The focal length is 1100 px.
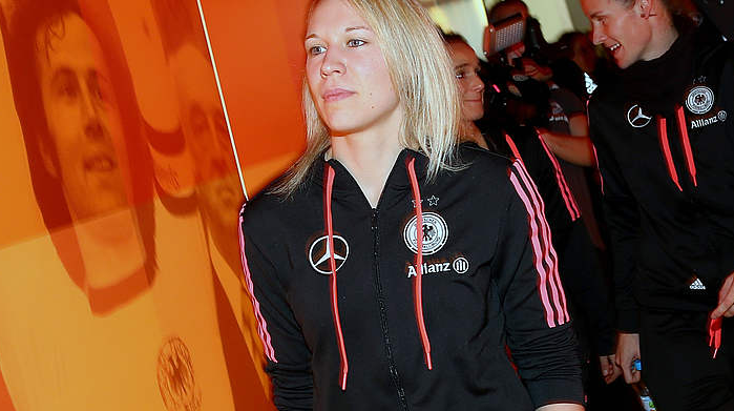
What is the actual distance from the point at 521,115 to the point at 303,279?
2.51 meters

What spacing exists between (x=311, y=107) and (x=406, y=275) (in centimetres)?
43

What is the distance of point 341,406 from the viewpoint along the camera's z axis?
1.75 m

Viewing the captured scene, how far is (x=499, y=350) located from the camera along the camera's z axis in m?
1.77

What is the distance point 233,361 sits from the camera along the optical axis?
264cm

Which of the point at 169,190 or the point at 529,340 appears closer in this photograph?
the point at 529,340

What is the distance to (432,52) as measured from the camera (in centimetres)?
187

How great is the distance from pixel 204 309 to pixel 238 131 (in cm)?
67

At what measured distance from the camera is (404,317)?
67.9 inches

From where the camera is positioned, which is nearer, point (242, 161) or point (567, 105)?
point (242, 161)

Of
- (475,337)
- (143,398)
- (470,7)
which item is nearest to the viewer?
(475,337)

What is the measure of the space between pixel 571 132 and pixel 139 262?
2668 millimetres

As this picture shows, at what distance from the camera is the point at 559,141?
3954mm

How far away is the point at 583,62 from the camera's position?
5.92 metres

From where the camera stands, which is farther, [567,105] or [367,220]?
[567,105]

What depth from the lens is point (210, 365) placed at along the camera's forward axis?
2.49 meters

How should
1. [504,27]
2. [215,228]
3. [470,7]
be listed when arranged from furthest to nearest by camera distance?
[470,7]
[504,27]
[215,228]

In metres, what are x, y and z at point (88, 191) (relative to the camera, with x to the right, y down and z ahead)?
(-0.52, -0.03, 2.04)

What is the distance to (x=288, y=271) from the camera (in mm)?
1833

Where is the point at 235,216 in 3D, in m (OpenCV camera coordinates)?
(-0.35, 0.03, 2.90)

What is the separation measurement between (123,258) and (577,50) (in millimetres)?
4079

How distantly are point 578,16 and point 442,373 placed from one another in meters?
12.5

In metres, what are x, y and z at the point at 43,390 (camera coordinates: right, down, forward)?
(-0.52, 0.30, 1.77)
